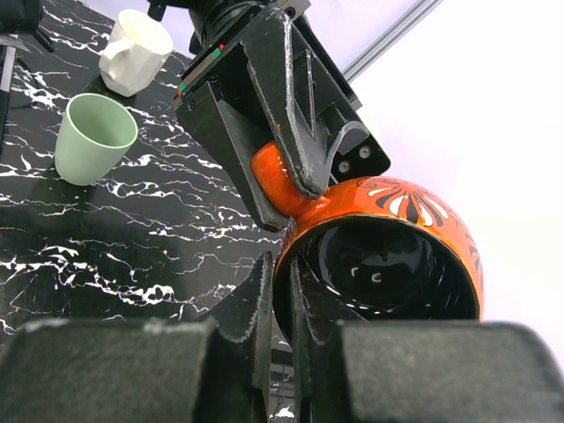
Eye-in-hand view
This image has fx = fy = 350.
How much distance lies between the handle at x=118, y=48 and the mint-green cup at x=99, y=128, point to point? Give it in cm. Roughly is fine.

Approximately 13 cm

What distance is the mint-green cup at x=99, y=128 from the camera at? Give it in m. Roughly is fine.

Approximately 0.43 m

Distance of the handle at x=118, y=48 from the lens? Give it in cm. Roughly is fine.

Approximately 48 cm

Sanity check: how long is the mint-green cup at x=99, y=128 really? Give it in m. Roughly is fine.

Approximately 0.12 m

